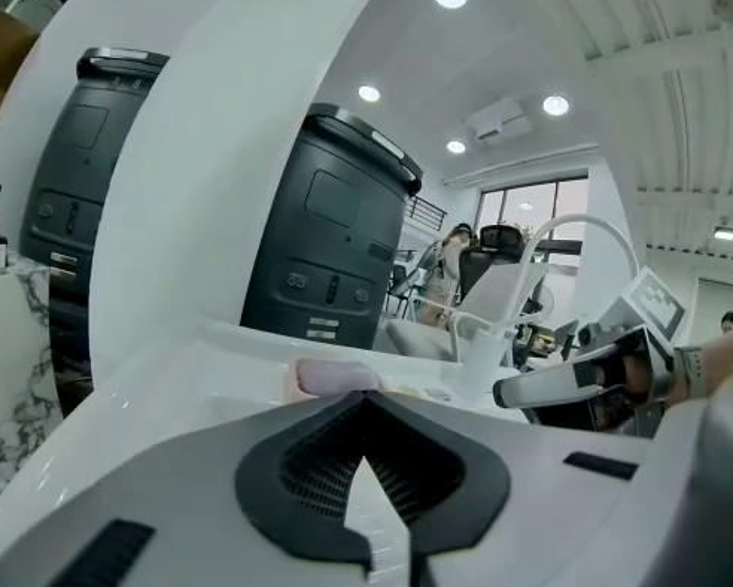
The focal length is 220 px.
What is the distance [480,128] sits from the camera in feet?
14.482

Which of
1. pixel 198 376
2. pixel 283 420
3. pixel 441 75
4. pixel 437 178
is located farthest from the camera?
pixel 437 178

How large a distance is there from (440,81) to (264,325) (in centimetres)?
571.9

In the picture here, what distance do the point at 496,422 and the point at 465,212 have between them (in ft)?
25.691

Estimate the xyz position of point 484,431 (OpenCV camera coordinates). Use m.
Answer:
(0.041, 0.049, 0.068)

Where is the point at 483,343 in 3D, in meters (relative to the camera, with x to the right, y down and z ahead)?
(0.189, 0.082, 0.338)

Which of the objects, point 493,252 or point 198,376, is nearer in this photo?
point 198,376

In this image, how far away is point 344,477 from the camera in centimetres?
9.0

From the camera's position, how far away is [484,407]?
1.060 feet

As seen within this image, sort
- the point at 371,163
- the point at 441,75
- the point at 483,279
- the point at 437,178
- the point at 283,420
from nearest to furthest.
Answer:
the point at 283,420
the point at 371,163
the point at 483,279
the point at 441,75
the point at 437,178

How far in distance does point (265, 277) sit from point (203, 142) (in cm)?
37.6

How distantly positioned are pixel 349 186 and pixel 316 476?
0.679 m

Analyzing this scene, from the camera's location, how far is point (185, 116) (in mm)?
185

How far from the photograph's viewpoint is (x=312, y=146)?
0.536 meters

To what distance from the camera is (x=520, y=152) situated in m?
4.415

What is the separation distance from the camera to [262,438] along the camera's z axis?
0.064 meters

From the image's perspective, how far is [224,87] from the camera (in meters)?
0.194

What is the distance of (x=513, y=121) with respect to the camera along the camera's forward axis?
3859 mm

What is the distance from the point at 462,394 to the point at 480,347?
82 millimetres

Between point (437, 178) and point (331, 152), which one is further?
point (437, 178)

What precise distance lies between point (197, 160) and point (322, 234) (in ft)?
1.348

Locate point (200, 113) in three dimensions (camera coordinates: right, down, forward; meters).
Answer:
(-0.212, -0.226, 0.193)

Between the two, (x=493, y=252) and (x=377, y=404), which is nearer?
(x=377, y=404)
